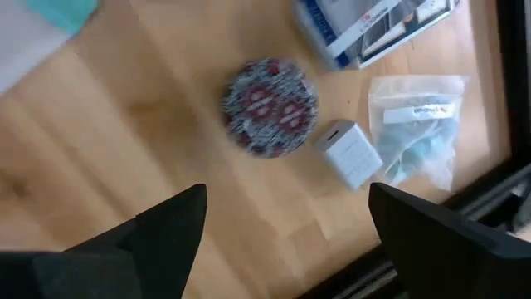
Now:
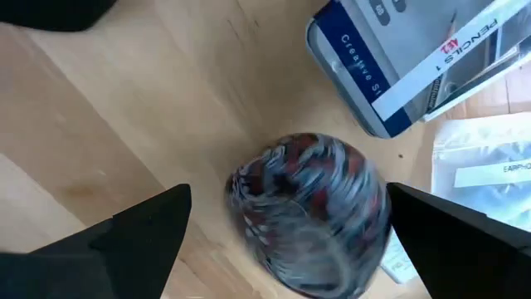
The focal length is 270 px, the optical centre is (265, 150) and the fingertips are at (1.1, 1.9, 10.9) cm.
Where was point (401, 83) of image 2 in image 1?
[342, 36]
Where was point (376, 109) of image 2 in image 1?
[329, 50]
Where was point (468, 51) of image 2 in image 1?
[375, 23]
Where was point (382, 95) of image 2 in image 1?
[332, 43]
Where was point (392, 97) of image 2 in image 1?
[337, 44]
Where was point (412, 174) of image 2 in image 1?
[357, 115]
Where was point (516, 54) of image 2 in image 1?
[404, 32]
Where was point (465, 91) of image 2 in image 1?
[379, 51]
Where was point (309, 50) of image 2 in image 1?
[292, 15]
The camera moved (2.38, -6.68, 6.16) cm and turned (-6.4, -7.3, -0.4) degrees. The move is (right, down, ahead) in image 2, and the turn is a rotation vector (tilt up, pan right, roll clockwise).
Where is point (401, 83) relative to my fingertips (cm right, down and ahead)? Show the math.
In image 1: (342, 36)
Lens distortion: small
Corrected for the turn = (342, 36) rotated by (6.4, 7.3, 0.4) degrees = (388, -7)
Parallax in y = -7 - 83 = -90 px
Pixels from centre = -7 - 150 = -157 px
Depth = (focal length * move down - pixels from centre * move ahead) / parallax = (270 * (-6.68) - (-157) * 6.16) / (-90) = (-1803.6 - (-967.12)) / (-90) = -836.48 / (-90) = 9.3 cm
Right of the camera = (x - centre x) * depth / focal length = (401 - 265) * 9.3 / 270 = 4.7 cm
Down from the camera = (y - centre y) * depth / focal length = (83 - 150) * 9.3 / 270 = -2.3 cm
Offset = (right, down, depth) - fingertips = (4.7, -2.3, 9.3) - (1.1, 1.9, 10.9) = (3.6, -4.2, -1.6) cm
Between the fingers? no
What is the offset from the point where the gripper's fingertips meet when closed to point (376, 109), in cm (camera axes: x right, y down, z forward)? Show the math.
In image 1: (329, 50)
Lens distortion: small
Corrected for the turn = (329, 50) rotated by (6.4, 7.3, 0.4) degrees = (372, 10)
Parallax in y = 10 - 109 = -99 px
Pixels from centre = 10 - 150 = -140 px
Depth = (focal length * move down - pixels from centre * move ahead) / parallax = (270 * (-6.68) - (-140) * 6.16) / (-99) = (-1803.6 - (-862.4)) / (-99) = -941.2 / (-99) = 9.5 cm
Right of the camera = (x - centre x) * depth / focal length = (376 - 265) * 9.5 / 270 = 3.9 cm
Down from the camera = (y - centre y) * depth / focal length = (109 - 150) * 9.5 / 270 = -1.4 cm
Offset = (right, down, depth) - fingertips = (3.9, -1.4, 9.5) - (1.1, 1.9, 10.9) = (2.8, -3.3, -1.4) cm
Between the fingers? no
